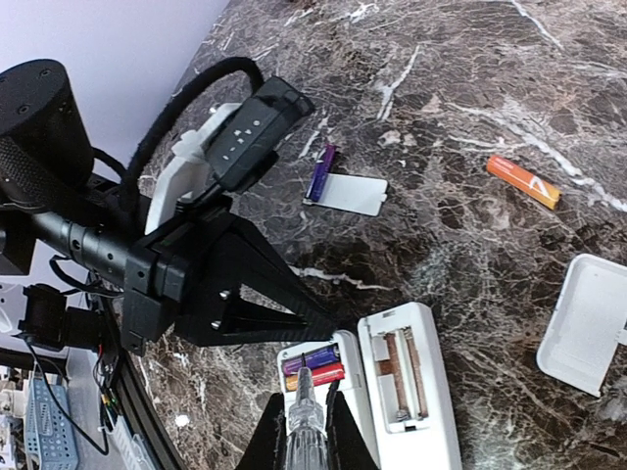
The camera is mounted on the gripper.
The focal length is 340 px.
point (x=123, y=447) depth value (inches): 13
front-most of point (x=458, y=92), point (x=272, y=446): point (x=272, y=446)
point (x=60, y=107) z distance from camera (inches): 4
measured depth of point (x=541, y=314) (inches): 5
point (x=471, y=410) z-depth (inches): 5
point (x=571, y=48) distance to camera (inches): 5
